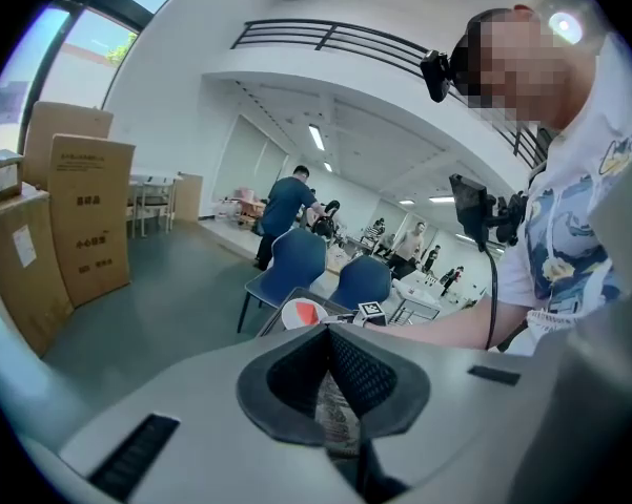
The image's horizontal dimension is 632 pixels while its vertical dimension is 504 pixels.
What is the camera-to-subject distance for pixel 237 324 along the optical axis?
1.17 m

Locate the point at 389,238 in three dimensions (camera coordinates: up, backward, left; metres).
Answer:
(0.401, -4.606, -2.267)

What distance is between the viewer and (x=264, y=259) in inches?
84.84

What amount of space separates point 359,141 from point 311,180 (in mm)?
2317

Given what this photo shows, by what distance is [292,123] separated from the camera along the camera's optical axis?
8.249ft

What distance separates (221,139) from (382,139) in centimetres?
318.8

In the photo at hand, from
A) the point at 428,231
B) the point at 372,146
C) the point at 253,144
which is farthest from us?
the point at 428,231

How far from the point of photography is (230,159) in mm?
3222

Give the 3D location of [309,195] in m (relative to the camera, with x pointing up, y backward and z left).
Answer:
(0.658, -1.792, 0.076)

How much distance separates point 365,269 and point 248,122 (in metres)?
4.26

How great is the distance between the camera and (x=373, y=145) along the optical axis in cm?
279.2

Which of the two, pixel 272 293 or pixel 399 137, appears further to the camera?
pixel 399 137

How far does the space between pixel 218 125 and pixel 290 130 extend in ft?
7.36

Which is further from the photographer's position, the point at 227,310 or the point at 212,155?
the point at 212,155

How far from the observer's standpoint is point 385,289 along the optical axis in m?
1.21

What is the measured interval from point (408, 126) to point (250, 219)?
3.84 meters

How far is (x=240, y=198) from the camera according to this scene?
4.01 m

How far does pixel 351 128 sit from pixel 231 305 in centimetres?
340.7

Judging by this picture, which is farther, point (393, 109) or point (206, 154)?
point (206, 154)

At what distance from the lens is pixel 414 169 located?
109.99 inches

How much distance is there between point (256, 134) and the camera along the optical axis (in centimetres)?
355.0

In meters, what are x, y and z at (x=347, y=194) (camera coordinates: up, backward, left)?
(1.836, -4.835, -1.001)

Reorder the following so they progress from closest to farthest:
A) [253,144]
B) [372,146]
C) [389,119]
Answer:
[389,119]
[372,146]
[253,144]
